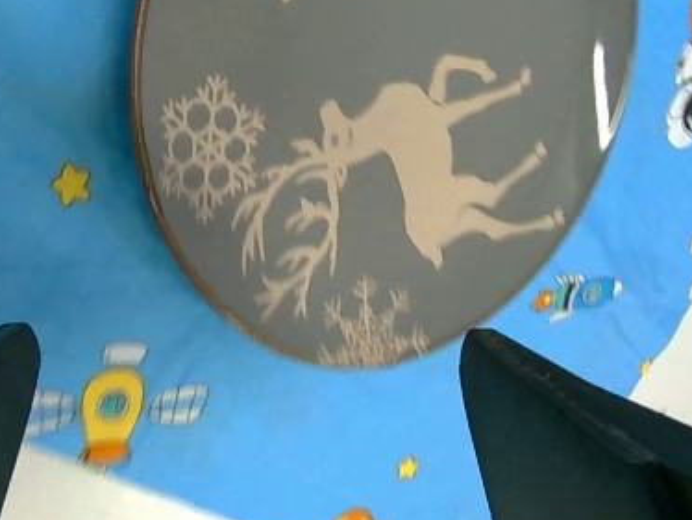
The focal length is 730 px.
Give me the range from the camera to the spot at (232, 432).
about 27.5 centimeters
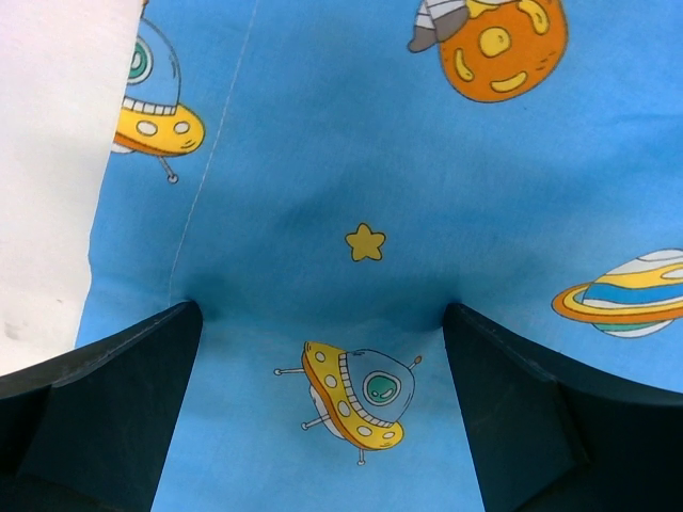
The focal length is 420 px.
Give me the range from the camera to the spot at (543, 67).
about 11.7 centimeters
